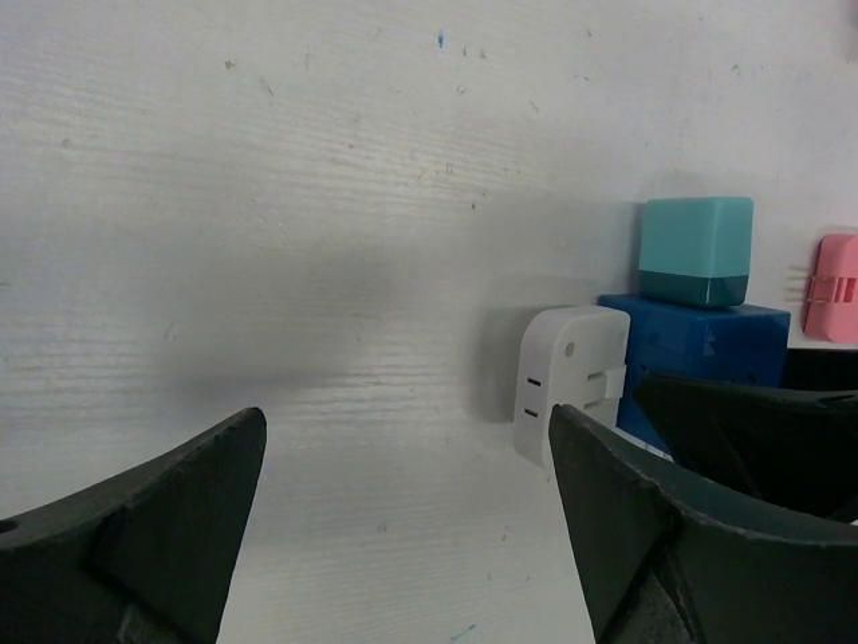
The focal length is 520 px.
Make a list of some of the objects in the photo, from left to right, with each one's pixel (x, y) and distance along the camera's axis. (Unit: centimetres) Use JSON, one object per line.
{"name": "white plastic block", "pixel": [574, 356], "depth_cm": 20.5}
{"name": "teal block", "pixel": [696, 252], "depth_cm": 21.3}
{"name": "blue block", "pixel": [747, 344], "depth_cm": 20.9}
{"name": "black plastic object", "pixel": [798, 451], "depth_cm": 15.9}

